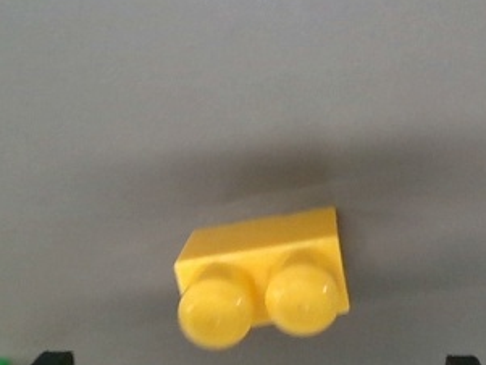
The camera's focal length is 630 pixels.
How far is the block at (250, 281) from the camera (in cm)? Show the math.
Actual size ≈ 6.0 cm
Edge pixels: (179, 292), (343, 267)
Size in the image = √((343 − 179)² + (292 − 267)²) = 166 px
Depth = focal length × actual size ÷ size in the image = 630 × 6.0 ÷ 166 = 22.8 cm
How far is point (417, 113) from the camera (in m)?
0.25
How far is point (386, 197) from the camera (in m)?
0.26
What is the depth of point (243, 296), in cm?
22.0
